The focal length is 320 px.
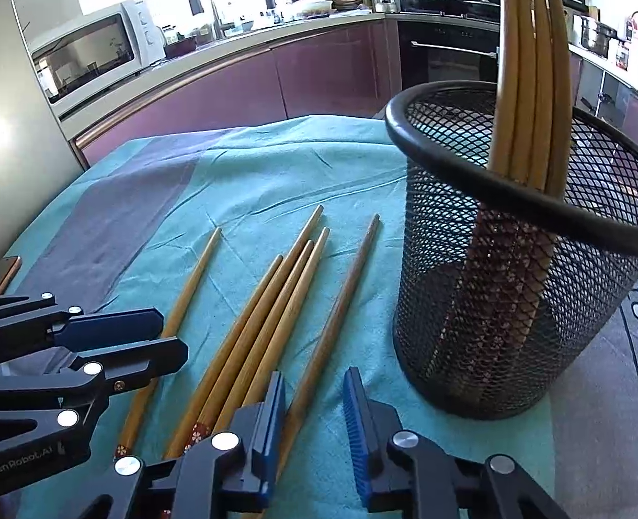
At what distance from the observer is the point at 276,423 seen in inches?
3.30

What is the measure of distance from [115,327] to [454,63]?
219.0cm

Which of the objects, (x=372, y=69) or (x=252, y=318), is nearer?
(x=252, y=318)

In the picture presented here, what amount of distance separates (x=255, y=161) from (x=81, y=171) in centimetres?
38.2

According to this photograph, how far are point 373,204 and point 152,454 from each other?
0.174m

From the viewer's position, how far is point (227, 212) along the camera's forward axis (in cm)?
20.5

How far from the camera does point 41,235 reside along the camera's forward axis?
26.0cm

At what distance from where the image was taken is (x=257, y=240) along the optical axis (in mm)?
182

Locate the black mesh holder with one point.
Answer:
[509, 317]

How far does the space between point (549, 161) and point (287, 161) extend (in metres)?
0.186

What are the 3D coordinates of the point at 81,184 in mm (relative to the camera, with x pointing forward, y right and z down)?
(315, -294, -105)

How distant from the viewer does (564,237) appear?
1.53 inches

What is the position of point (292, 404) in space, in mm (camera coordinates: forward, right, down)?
(111, -10, 53)

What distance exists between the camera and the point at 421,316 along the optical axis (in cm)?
9.4

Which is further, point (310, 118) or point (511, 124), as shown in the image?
point (310, 118)

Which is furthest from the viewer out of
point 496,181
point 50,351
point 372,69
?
point 372,69

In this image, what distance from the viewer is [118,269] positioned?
18.6 cm

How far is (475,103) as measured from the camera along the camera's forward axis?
0.292 ft
